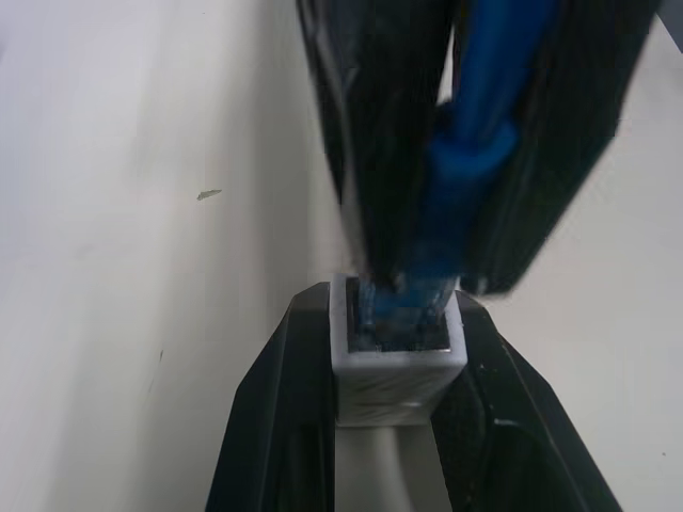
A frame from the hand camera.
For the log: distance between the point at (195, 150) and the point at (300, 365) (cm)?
Roughly 8.8 centimetres in a straight line.

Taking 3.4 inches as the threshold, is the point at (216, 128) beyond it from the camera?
Yes.

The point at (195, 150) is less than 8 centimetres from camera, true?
No.

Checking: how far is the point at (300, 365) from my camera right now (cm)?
Maybe 6.4 centimetres.

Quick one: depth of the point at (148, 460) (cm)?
Around 8.7 centimetres.

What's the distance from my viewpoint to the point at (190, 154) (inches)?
Around 5.0 inches.

